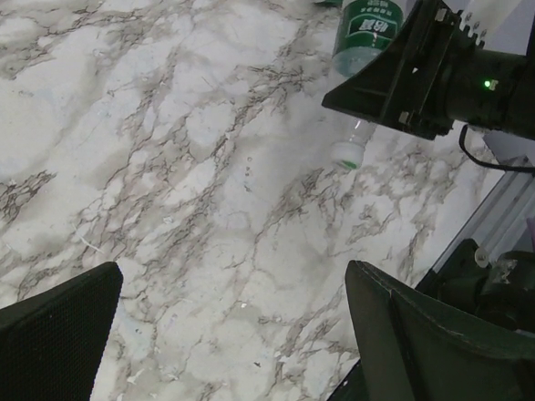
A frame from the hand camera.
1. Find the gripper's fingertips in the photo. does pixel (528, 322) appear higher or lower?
lower
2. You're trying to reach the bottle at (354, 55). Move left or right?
right
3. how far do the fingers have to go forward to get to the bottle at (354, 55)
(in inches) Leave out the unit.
10.9
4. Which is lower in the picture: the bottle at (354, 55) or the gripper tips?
the gripper tips
